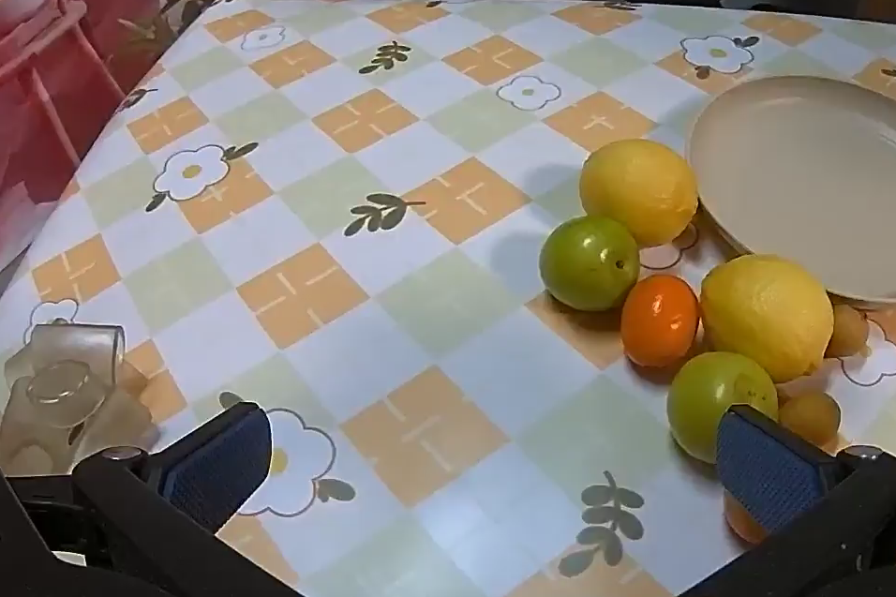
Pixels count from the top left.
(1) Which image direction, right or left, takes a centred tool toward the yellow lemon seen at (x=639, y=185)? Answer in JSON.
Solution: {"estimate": "right"}
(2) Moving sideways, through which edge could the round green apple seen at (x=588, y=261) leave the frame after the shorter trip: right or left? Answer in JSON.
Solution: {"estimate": "right"}
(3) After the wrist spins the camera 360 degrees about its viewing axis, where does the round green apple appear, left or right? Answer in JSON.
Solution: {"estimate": "right"}
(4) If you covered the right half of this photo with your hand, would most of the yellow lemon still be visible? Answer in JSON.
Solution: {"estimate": "no"}
